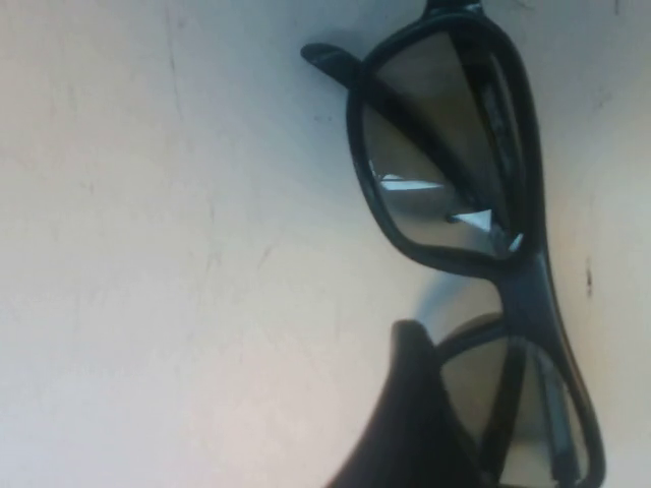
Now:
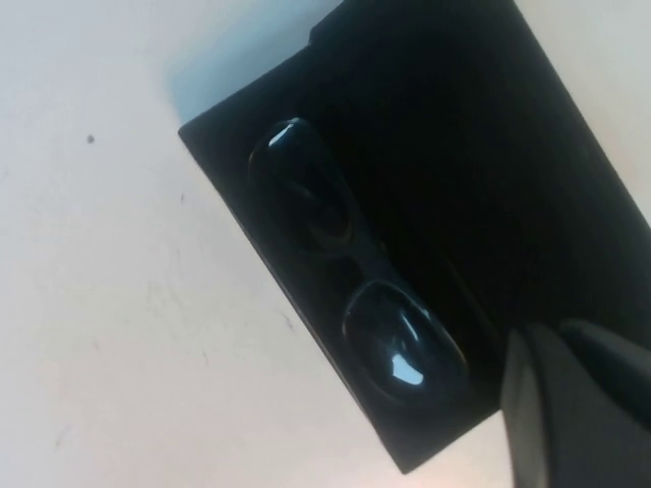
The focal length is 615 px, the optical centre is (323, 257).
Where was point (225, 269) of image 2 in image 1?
out of view
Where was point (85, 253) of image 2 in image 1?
out of view
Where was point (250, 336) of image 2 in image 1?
out of view
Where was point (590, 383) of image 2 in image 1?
on the gripper
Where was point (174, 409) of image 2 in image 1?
out of view
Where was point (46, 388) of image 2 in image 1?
out of view
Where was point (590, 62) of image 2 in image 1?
out of view
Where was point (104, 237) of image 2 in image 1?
out of view
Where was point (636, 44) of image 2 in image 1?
out of view
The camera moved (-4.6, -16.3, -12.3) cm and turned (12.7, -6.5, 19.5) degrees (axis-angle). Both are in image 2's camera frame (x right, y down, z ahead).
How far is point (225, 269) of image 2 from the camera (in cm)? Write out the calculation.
Same point in image 1: out of view, so can't triangulate
Depth ≈ 28.1 cm
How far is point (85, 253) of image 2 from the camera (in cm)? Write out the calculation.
Same point in image 1: out of view, so can't triangulate
Depth ≈ 28.0 cm
